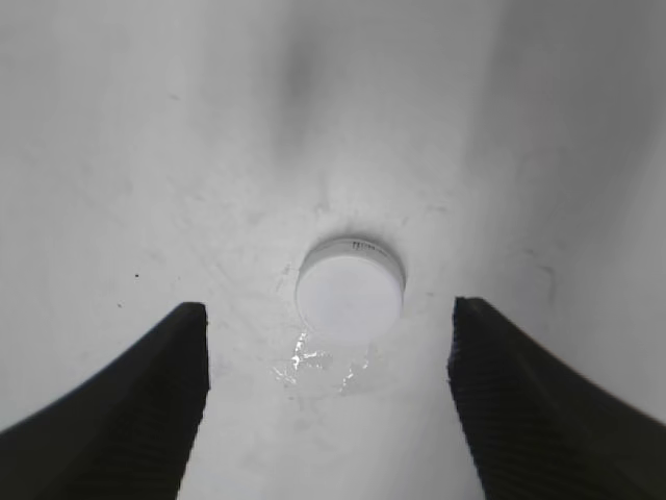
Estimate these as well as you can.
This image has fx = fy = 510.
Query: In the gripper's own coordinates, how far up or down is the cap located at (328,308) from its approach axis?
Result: Move 2.8 centimeters down.
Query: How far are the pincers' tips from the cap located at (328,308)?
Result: 6.1 centimeters, roughly.
